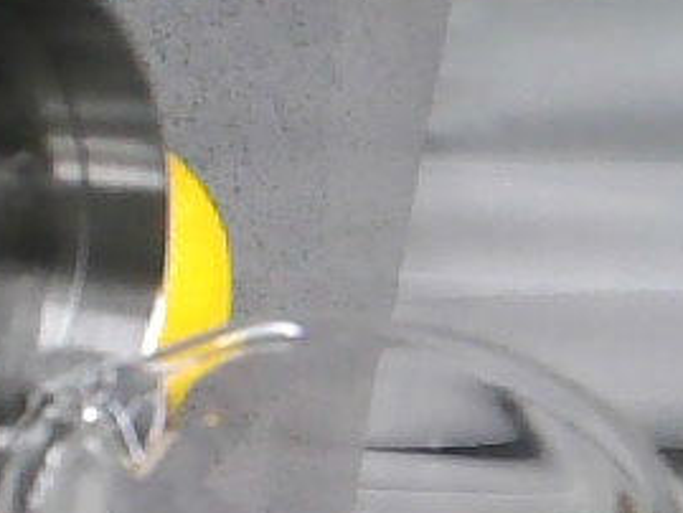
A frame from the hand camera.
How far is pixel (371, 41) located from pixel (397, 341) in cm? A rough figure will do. 57 cm
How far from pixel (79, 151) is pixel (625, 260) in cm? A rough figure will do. 61 cm
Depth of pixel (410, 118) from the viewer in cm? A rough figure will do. 73 cm
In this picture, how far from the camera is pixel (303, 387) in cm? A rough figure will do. 10 cm
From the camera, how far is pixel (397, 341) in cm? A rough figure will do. 11 cm
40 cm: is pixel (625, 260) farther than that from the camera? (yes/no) Yes
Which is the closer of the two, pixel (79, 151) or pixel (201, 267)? Pixel (79, 151)
